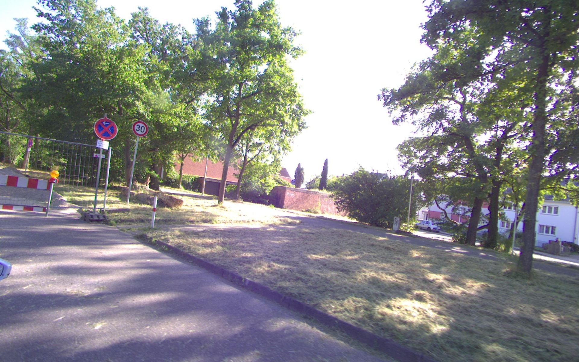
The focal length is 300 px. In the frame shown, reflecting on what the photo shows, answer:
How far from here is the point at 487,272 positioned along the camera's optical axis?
770 centimetres

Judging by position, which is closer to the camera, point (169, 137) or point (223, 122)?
point (223, 122)

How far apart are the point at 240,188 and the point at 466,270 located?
79.0 ft

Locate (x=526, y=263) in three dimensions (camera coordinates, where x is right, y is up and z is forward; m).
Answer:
(5.91, -1.79, 7.46)

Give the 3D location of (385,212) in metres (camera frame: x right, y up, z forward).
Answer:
(5.95, -1.44, 18.75)

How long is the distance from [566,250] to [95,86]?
4631cm

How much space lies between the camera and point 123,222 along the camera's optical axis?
8.74m

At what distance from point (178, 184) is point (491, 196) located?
3295 centimetres

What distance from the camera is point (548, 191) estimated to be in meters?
20.2

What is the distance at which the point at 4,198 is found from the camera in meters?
10.5

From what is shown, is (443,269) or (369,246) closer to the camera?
(443,269)

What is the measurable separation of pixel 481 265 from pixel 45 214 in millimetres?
12725

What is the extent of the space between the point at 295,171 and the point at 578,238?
120 feet

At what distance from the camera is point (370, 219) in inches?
765

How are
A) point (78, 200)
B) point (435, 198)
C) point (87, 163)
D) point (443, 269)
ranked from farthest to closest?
point (435, 198) > point (87, 163) > point (78, 200) > point (443, 269)

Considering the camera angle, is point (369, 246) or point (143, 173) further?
point (143, 173)

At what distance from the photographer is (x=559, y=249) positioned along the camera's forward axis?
1200 inches

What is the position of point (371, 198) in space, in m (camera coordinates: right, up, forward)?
(5.46, -0.58, 20.22)

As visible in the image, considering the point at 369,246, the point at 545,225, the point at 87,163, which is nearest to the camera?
the point at 369,246

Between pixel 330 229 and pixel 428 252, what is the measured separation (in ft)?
14.2

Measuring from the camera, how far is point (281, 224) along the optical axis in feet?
44.4

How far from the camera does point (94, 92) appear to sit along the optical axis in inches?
549

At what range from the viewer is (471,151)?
19177 millimetres
